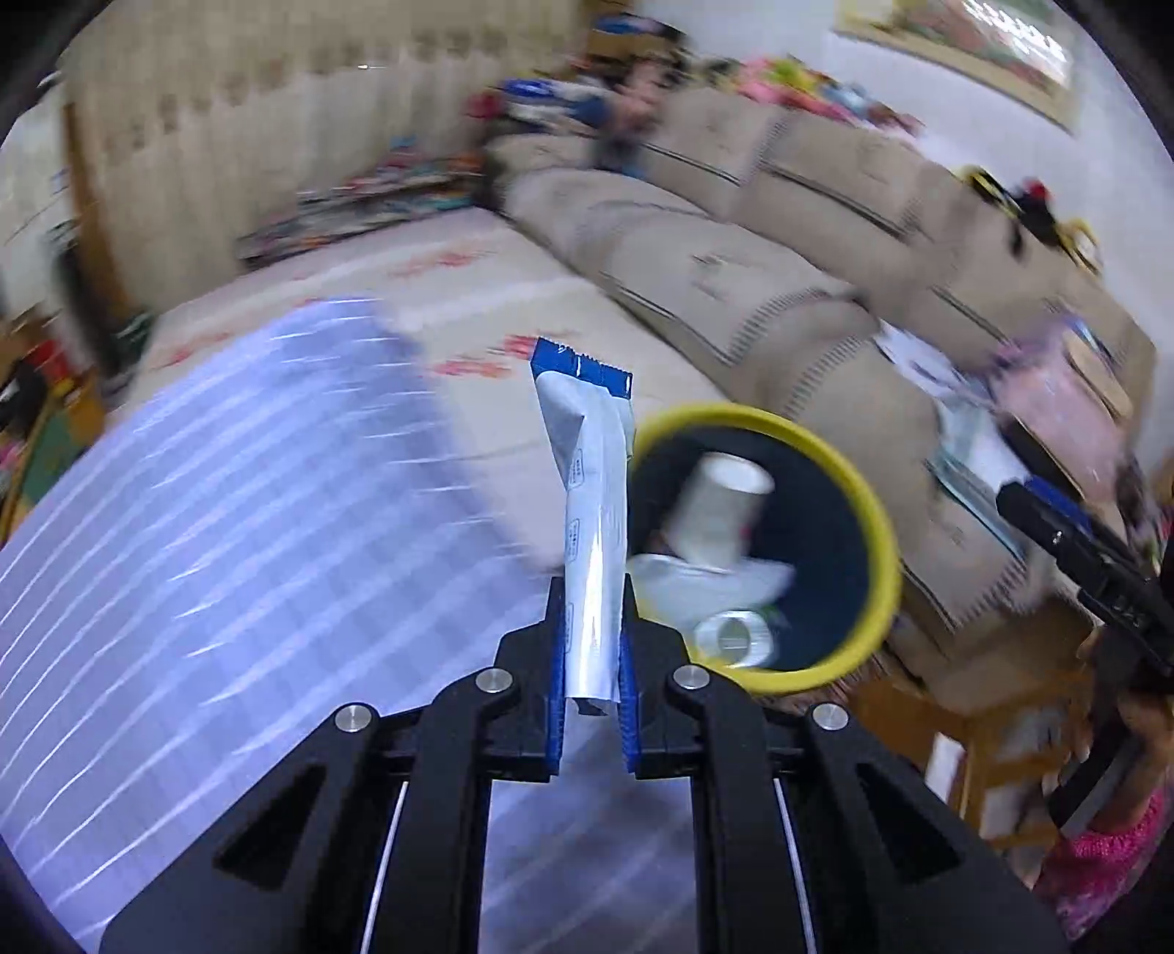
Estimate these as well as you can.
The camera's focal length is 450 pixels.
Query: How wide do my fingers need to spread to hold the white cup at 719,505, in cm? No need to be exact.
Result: 7 centimeters
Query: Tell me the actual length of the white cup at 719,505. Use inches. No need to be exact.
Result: 4 inches
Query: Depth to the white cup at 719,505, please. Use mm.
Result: 352 millimeters
